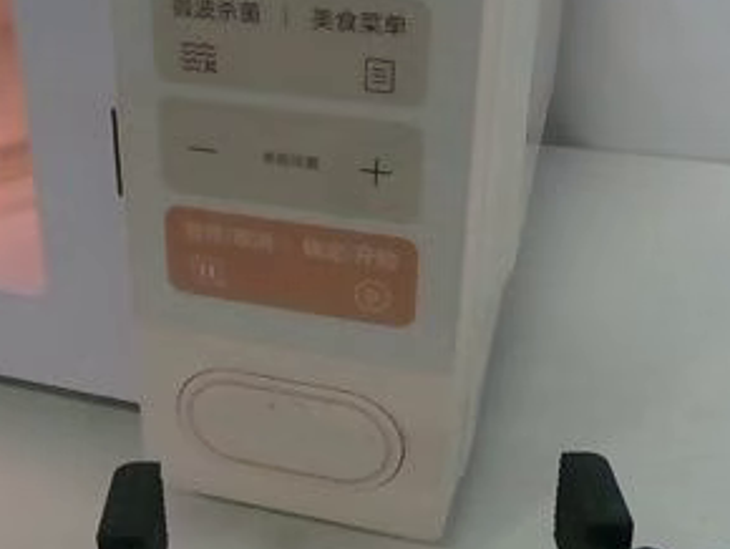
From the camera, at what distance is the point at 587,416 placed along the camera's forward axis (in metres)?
0.33

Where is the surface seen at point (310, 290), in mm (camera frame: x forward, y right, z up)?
(229, -13, -3)

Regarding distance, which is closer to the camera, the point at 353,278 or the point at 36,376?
the point at 353,278

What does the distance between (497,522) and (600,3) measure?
0.29 m

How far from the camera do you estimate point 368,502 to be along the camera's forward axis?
261 millimetres

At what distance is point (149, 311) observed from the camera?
24.4 centimetres

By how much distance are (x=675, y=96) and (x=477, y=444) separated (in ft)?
0.85

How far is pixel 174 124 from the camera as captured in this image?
0.21 meters

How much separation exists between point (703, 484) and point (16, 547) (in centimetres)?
19.8

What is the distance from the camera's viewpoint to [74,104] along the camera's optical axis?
21.9cm

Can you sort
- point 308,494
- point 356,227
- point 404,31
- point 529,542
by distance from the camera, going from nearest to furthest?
point 404,31, point 356,227, point 308,494, point 529,542

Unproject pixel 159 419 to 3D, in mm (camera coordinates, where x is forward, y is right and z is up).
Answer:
(262, -54, -37)

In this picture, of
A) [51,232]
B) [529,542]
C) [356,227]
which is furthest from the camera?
[529,542]

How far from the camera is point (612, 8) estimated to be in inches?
18.97

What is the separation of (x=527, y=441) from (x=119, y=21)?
7.36 inches

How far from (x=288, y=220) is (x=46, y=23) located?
0.226 feet

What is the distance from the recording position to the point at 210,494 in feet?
0.90

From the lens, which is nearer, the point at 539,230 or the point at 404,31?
the point at 404,31

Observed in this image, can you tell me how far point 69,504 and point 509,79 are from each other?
0.17 meters

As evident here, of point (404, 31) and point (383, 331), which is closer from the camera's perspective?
point (404, 31)

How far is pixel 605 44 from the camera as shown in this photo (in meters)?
0.49

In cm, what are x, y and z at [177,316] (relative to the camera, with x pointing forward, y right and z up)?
(24.2, -4.6, -1.0)

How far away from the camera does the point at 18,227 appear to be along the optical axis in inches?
12.63
